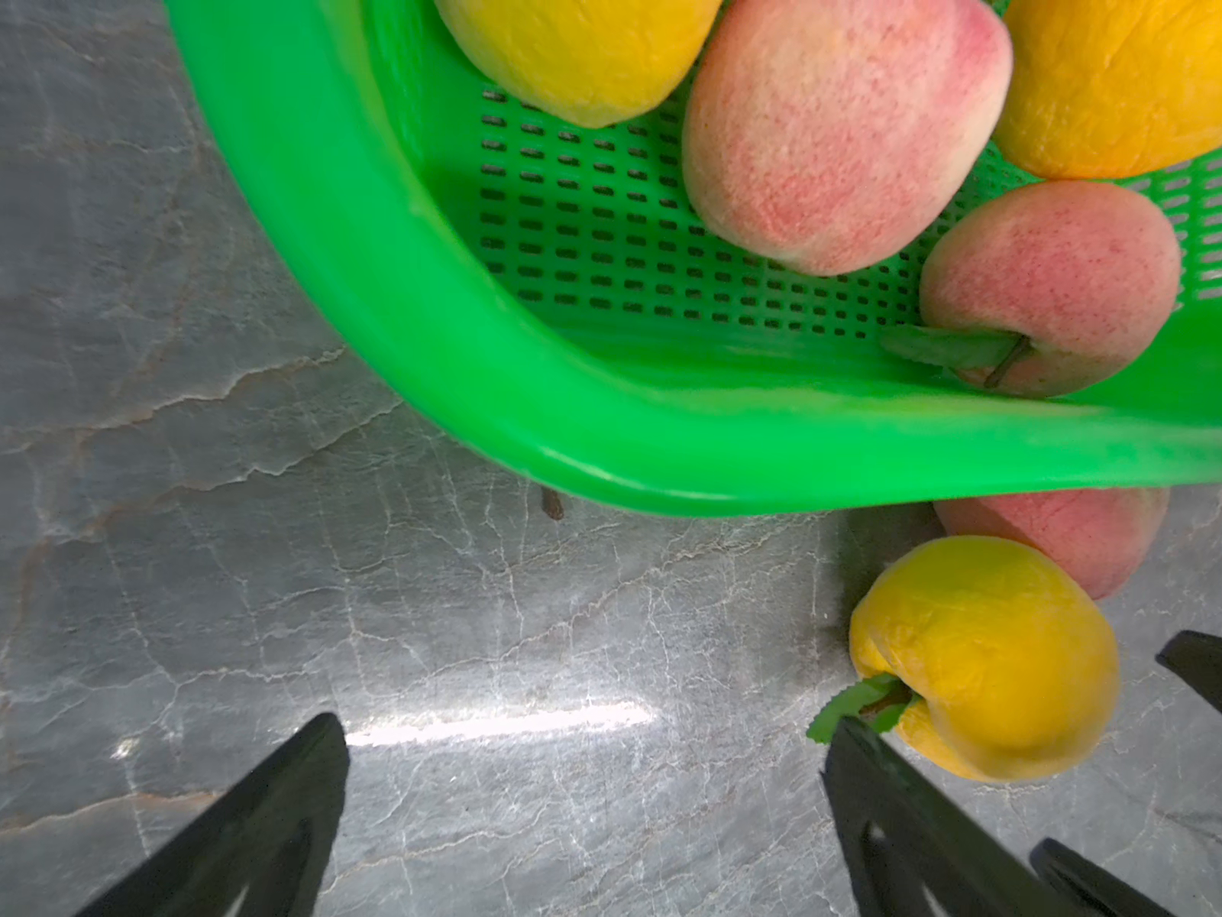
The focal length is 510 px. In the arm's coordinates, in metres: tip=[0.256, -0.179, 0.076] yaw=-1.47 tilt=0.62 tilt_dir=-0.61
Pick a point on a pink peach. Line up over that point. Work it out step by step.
Pink peach: pixel (1073, 533)
Going straight down, the gripper lands at: (486, 630)
Error right in the image: about 0.192 m
Error up in the image: about 0.024 m
Image right, in the arm's axes = (cos(yaw), sin(yaw)) = (cos(-1.47), sin(-1.47)) = (0.101, -0.995)
Image up, in the arm's axes = (-sin(yaw), cos(yaw)) = (0.995, 0.101)
Move = error right * image right + error up * image up = 0.192 * (0.101, -0.995) + 0.024 * (0.995, 0.101) = (0.043, -0.189) m
New position = tip + move = (0.256, -0.179) + (0.043, -0.189) = (0.299, -0.368) m
Distance to move = sqrt(0.043^2 + (-0.189)^2) = 0.194 m
Lined up before the move (within 0.02 m)? 0.194 >= 0.02, so no
